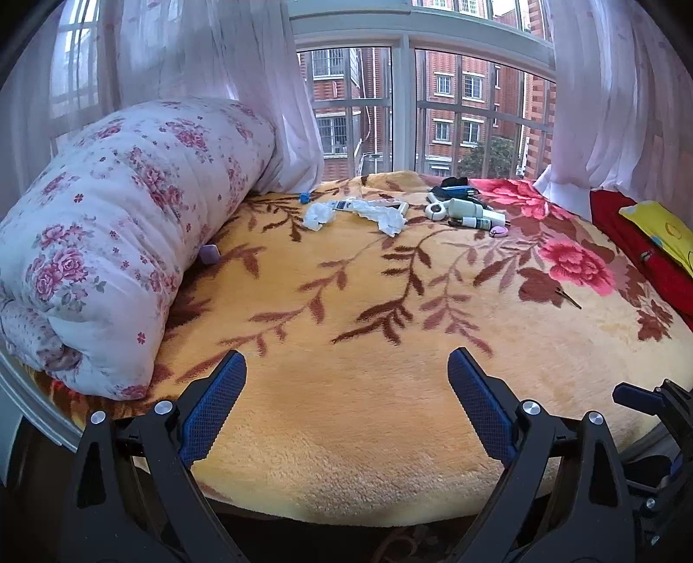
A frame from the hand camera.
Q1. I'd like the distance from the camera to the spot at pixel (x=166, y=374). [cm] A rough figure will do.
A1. 21cm.

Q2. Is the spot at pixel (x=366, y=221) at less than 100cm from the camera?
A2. Yes.

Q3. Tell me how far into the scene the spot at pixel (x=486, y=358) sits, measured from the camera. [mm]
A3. 235mm.

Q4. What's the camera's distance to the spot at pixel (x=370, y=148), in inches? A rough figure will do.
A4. 29in.

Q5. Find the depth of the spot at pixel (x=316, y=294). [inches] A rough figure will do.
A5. 13in.

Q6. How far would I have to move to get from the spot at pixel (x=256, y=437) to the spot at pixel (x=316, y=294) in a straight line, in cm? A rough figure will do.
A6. 20cm.

